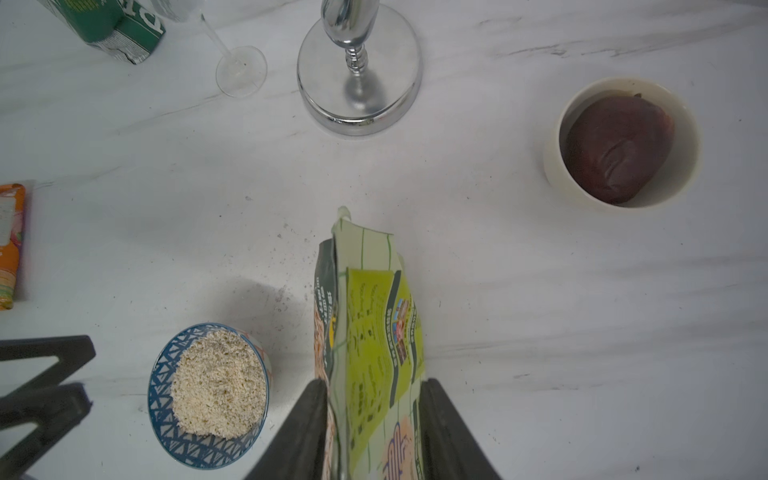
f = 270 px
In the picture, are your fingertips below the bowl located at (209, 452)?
No.
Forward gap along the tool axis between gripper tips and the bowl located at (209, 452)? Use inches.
3.1 in.
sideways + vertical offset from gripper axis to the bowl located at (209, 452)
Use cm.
Left 15.4 cm, then down 18.9 cm.
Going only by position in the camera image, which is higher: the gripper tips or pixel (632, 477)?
The gripper tips.
